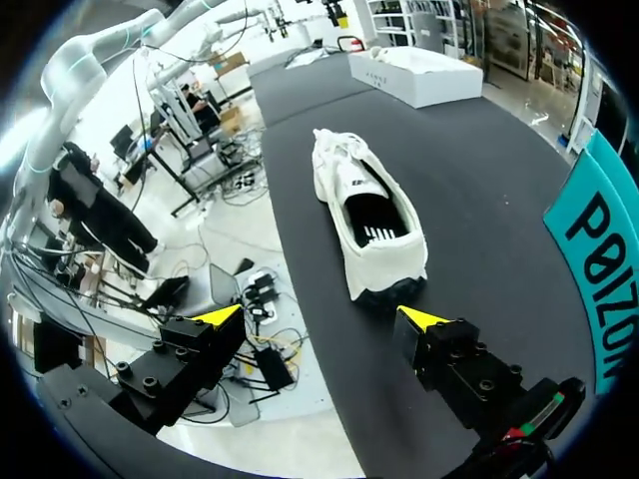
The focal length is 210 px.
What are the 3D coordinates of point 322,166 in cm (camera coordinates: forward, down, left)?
(25.5, -8.7, -0.2)

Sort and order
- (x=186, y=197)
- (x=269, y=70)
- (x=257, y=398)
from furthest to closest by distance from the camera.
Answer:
1. (x=186, y=197)
2. (x=269, y=70)
3. (x=257, y=398)

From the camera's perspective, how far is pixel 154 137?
1333mm

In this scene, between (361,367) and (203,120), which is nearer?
(361,367)

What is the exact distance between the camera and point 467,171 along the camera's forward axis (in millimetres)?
289

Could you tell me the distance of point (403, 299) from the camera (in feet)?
0.738

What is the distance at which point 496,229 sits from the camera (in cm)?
22.7

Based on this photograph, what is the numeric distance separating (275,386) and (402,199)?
0.920 m

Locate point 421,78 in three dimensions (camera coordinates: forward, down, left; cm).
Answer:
(35.3, -37.1, -23.7)

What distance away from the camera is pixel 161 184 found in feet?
8.052

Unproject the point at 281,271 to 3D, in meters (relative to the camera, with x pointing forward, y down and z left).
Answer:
(1.029, 0.181, 0.201)

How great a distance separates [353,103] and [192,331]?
608 mm

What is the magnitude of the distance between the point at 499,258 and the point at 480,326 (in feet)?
0.316

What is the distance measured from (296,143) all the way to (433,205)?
1.079 ft

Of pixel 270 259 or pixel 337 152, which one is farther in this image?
pixel 270 259

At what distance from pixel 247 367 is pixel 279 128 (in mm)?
983

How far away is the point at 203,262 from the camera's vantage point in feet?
4.520

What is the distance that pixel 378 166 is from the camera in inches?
8.53

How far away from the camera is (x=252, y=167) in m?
1.773

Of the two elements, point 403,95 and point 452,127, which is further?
point 403,95

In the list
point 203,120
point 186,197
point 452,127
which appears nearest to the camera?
point 452,127

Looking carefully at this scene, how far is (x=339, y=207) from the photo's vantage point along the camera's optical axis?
20.7cm

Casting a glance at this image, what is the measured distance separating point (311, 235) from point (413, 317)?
0.746 feet
